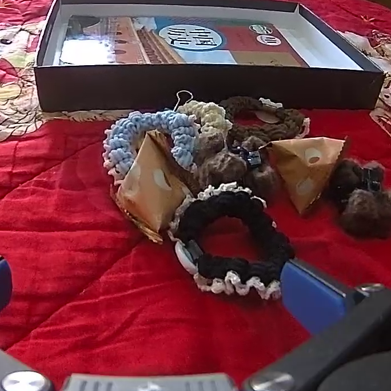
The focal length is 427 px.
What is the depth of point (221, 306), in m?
0.202
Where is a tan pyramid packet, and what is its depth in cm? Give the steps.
Pixel: (152, 187)
Edge pixels: (127, 172), (181, 203)
Apparent size = sqrt((181 - 127)^2 + (203 - 172)^2) = 62 px
True size: about 3.5 cm
Distance = focal length * true size / apparent size = 427 * 3.5 / 62 = 24.1 cm
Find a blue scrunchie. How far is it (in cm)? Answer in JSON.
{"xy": [180, 127], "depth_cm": 28.1}
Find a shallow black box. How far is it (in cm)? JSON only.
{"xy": [207, 87], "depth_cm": 34.6}
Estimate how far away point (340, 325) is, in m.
0.078
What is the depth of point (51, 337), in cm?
18.4
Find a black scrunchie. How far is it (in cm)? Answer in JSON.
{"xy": [233, 238], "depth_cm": 23.7}
